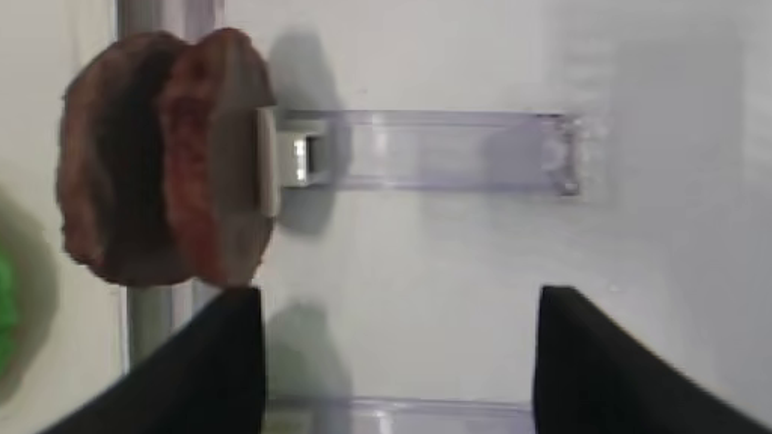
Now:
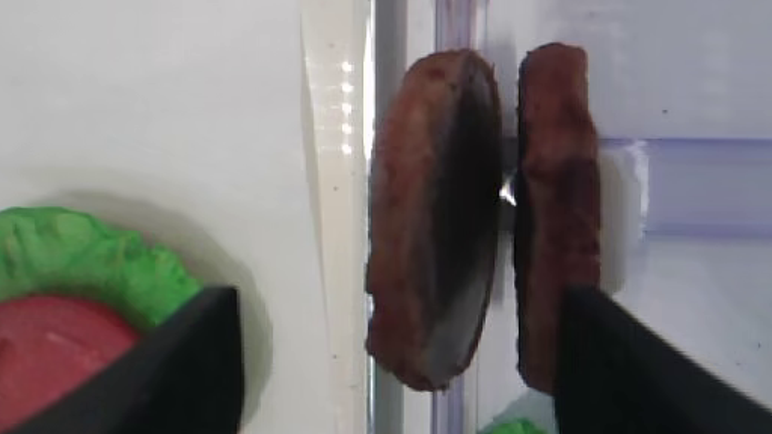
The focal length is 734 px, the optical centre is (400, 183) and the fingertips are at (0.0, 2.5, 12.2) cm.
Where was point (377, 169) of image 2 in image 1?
[63, 110]
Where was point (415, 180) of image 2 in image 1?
[81, 115]
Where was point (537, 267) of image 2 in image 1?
[167, 177]
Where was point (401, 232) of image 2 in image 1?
[72, 153]
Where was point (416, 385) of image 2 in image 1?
[104, 275]
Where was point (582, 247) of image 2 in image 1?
[190, 159]
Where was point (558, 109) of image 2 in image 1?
[188, 66]
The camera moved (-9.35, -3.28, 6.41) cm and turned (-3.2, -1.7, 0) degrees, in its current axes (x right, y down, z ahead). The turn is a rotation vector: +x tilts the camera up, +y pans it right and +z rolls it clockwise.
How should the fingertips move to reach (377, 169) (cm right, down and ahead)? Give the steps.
Same point in image 1: (63, 110)
Lens distortion: small
Without the rotation = (63, 110) rotated by (3.2, 1.7, 0) degrees = (87, 70)
Shift in x = 87 - 377 = -290 px
Pixels from centre = 87 - 400 = -313 px
Depth = (focal length * move right - pixels from centre * move ahead) / shift = (734 * (-9.35) - (-313) * 6.41) / (-290) = (-6862.9 - (-2006.33)) / (-290) = -4856.57 / (-290) = 16.7 cm
Right of the camera = (x - centre x) * depth / focal length = (377 - 400) * 16.7 / 734 = -0.5 cm
Down from the camera = (y - centre y) * depth / focal length = (169 - 183) * 16.7 / 734 = -0.3 cm
From the fingertips = (right, down, depth) - fingertips = (-0.5, -0.3, 16.7) - (0.0, 2.5, 12.2) = (-0.5, -2.8, 4.5) cm
Between the fingers? no
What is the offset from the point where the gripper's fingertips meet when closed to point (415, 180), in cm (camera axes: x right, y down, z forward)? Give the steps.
Same point in image 1: (81, 115)
Lens distortion: small
Without the rotation = (81, 115) rotated by (3.2, 1.7, 0) degrees = (105, 74)
Shift in x = 105 - 415 = -310 px
Pixels from centre = 105 - 400 = -295 px
Depth = (focal length * move right - pixels from centre * move ahead) / shift = (734 * (-9.35) - (-295) * 6.41) / (-310) = (-6862.9 - (-1890.95)) / (-310) = -4971.95 / (-310) = 16.0 cm
Right of the camera = (x - centre x) * depth / focal length = (415 - 400) * 16.0 / 734 = 0.3 cm
Down from the camera = (y - centre y) * depth / focal length = (180 - 183) * 16.0 / 734 = -0.1 cm
From the fingertips = (right, down, depth) - fingertips = (0.3, -0.1, 16.0) - (0.0, 2.5, 12.2) = (0.3, -2.6, 3.8) cm
Between the fingers? no
